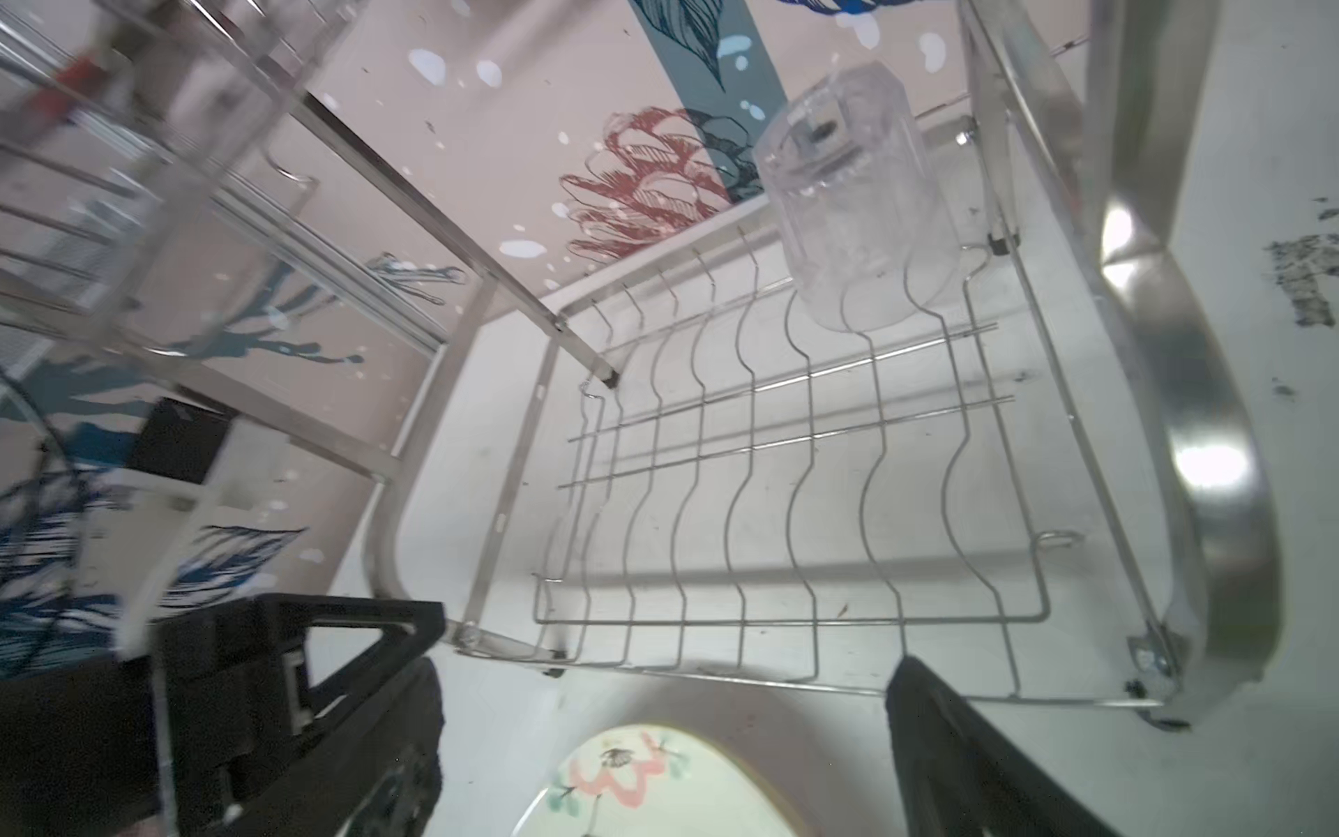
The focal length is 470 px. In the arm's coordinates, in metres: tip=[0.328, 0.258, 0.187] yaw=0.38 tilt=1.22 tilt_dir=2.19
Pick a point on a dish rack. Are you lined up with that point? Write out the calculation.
Dish rack: pixel (788, 503)
Spot straight below the gripper: (878, 753)
Offset right in the image: about -0.016 m
Offset up in the image: about 0.115 m
Image right, in the arm's axes = (cos(yaw), sin(yaw)) = (cos(0.38), sin(0.38)) = (0.929, 0.371)
Image up, in the arm's axes = (-sin(yaw), cos(yaw)) = (-0.371, 0.929)
Move = offset right * image right + offset up * image up = -0.016 * (0.929, 0.371) + 0.115 * (-0.371, 0.929) = (-0.058, 0.101) m
Target = tip + move = (0.328, 0.258) + (-0.058, 0.101) = (0.270, 0.359) m
Distance to move = sqrt((-0.058)^2 + 0.101^2) = 0.116 m
Lined up (within 0.02 m)? 0.116 >= 0.02, so no
